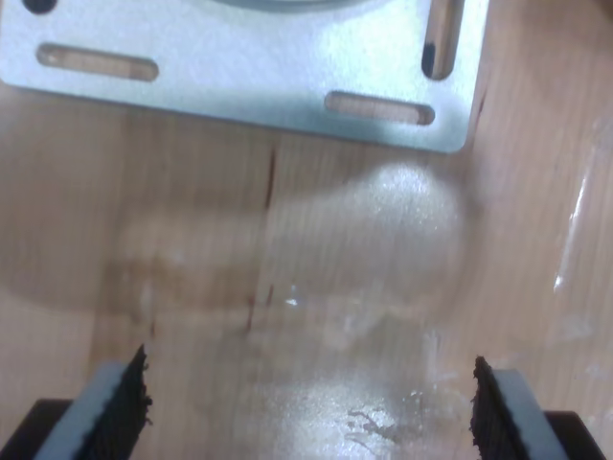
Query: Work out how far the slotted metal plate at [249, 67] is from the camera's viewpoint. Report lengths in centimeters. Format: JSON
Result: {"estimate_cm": 15.8}
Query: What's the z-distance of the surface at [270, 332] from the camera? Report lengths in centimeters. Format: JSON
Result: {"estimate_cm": 17.0}
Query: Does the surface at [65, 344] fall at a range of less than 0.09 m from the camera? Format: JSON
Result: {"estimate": false}
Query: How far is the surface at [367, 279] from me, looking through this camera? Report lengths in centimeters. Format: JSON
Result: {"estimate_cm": 17.1}
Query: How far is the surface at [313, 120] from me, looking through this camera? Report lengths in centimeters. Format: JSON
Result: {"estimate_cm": 16.2}
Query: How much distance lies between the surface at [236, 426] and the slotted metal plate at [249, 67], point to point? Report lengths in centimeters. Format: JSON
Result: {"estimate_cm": 10.3}
